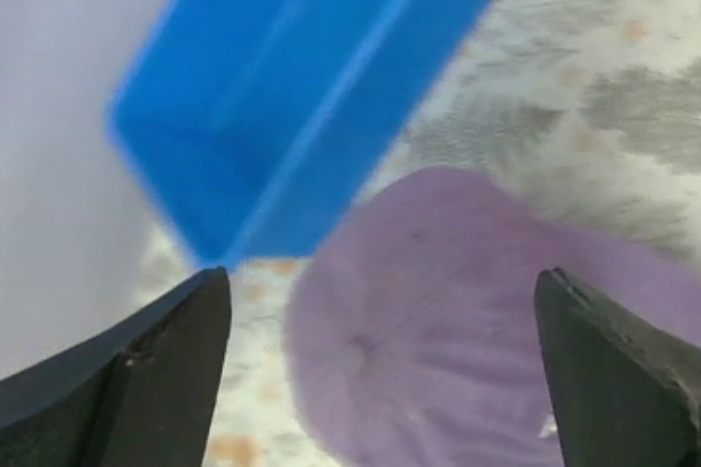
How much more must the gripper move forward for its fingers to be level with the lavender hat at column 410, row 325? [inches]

3.5 inches ahead.

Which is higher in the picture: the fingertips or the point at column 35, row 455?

In the picture, the fingertips appear higher than the point at column 35, row 455.

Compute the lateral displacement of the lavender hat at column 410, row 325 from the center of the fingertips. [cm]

Roughly 1.2 centimetres right.

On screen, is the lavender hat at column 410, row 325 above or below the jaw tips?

The lavender hat at column 410, row 325 appears below the jaw tips in the frame.

